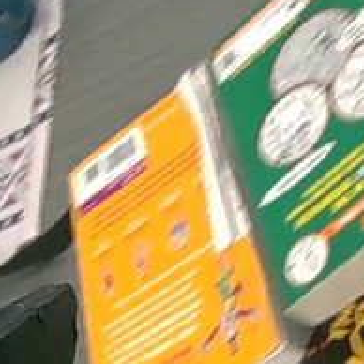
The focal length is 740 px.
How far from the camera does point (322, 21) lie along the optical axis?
0.383m

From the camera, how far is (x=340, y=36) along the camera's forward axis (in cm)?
36.7

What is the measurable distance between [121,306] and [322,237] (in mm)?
148

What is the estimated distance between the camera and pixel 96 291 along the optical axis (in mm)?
444

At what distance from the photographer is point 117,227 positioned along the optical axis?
1.480 feet

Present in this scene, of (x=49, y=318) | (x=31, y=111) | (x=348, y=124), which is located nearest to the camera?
(x=49, y=318)

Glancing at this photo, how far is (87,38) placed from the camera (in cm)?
59.8

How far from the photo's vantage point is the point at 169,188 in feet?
1.416

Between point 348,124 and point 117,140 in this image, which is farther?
point 117,140

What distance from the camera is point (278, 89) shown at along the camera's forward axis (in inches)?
15.23

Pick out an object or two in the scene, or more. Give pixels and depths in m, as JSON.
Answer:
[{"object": "orange book", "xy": [164, 267], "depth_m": 0.411}, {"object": "green book", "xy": [361, 117], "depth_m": 0.330}]

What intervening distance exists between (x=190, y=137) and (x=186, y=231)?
0.060 meters

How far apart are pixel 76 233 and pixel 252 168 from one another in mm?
148

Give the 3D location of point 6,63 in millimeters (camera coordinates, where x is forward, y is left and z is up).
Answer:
(665, 147, 101)

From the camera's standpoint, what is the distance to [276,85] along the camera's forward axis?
1.279 feet

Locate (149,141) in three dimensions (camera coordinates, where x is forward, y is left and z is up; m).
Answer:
(0.463, 0.019, 0.025)

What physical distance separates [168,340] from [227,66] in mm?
160

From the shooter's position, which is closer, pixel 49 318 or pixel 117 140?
pixel 49 318
